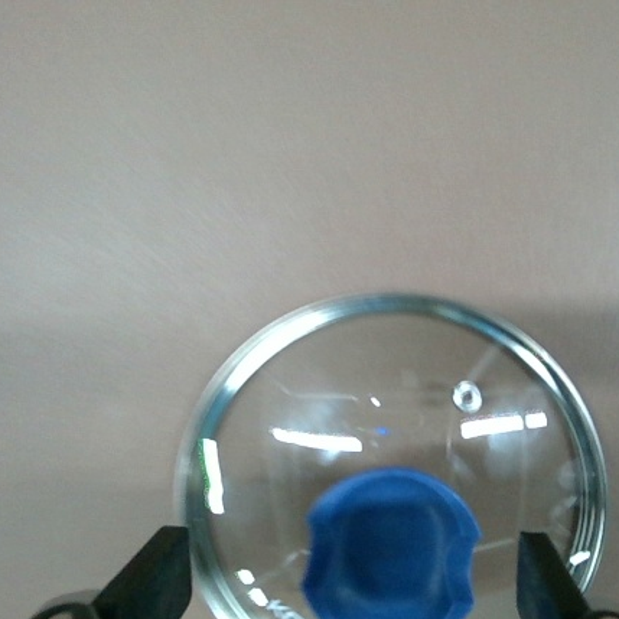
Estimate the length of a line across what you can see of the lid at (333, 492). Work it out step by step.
Physical span ≈ 17.7 cm
Endpoints: (178, 492), (605, 492)
Apparent span = 605 - 178 = 427 px
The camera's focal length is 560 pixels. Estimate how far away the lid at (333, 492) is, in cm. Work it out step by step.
Distance = focal length × physical span / apparent span = 560 × 17.7 / 427 = 23.2 cm
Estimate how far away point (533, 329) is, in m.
0.227
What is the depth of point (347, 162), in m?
0.221
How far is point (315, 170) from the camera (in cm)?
22.1
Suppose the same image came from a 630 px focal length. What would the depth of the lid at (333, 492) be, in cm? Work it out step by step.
Distance = focal length × physical span / apparent span = 630 × 17.7 / 427 = 26.1 cm
